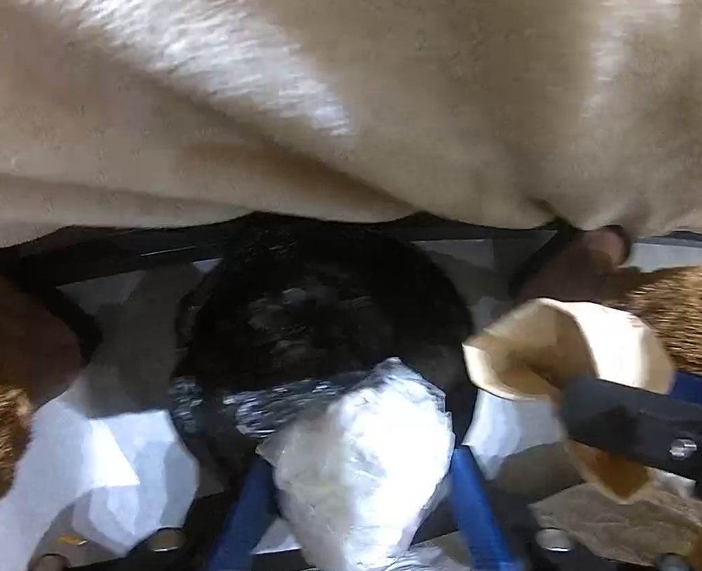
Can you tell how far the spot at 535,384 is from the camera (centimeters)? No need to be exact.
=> 12 centimeters.
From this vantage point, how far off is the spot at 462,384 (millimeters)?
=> 345 millimeters.
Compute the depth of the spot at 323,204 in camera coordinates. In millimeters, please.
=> 133 millimeters.
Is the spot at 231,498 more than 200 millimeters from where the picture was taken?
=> Nope.
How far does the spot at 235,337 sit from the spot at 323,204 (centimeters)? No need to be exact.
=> 28 centimeters.
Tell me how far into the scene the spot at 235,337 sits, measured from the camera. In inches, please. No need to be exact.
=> 15 inches.
